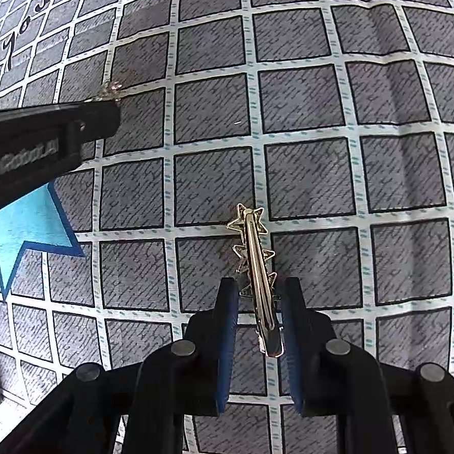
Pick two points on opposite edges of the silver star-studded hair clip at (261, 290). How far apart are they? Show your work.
True span ≈ 6.7 cm
Edge pixels: (243, 204), (275, 357)
Apparent span = sqrt((275 - 243)^2 + (357 - 204)^2) = 156 px
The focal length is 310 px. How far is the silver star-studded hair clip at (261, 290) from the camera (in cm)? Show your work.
Distance = focal length * true span / apparent span = 310 * 6.7 / 156 = 13.3 cm
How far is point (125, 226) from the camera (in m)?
0.15
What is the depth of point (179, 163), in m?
0.15
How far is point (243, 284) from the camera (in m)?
0.13
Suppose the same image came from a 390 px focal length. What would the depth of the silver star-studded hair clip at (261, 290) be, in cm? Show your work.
Distance = focal length * true span / apparent span = 390 * 6.7 / 156 = 16.8 cm
